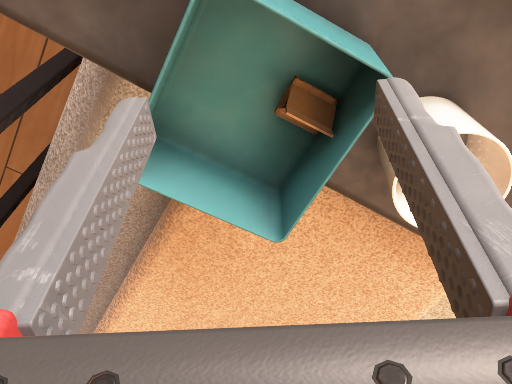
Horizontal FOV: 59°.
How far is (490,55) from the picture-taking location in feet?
1.36

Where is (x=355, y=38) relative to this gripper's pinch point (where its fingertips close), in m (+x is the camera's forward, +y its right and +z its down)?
(0.226, 0.084, -0.102)

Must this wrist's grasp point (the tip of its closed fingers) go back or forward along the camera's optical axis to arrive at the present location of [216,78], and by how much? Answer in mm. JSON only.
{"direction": "forward", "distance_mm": 261}

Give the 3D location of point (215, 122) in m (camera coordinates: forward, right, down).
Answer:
(0.451, -0.040, -0.069)

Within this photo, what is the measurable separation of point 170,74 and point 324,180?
0.17m

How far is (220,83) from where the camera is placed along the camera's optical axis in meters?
0.43

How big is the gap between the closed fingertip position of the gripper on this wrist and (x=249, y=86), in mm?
274

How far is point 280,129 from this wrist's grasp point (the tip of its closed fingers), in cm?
29.1

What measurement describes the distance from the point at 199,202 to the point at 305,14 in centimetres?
18.2

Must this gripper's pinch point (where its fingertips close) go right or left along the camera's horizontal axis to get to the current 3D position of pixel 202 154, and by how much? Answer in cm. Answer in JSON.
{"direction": "left", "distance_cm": 5.7}

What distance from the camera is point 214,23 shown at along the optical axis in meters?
0.40

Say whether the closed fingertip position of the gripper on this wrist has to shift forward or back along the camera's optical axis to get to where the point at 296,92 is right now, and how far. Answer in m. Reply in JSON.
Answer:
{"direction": "forward", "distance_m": 0.249}

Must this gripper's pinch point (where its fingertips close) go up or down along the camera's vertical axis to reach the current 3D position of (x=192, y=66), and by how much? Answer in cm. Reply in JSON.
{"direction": "up", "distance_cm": 8.6}

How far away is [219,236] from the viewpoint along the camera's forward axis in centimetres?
57.0

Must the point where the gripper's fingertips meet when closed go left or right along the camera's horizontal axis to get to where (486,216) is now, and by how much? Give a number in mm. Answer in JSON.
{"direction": "right", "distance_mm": 45}

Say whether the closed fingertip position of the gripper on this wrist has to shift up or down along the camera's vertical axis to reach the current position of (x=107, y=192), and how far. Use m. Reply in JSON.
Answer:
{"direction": "down", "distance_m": 0.030}

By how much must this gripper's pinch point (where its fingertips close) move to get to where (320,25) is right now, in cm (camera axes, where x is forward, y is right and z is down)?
(18.6, 4.8, -9.9)

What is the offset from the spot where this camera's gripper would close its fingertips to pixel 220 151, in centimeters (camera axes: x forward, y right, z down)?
(30.3, -3.9, -1.2)

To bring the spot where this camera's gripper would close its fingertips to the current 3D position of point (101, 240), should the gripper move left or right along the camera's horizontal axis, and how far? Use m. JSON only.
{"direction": "left", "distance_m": 0.041}

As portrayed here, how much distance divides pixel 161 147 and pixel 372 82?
8.23 inches
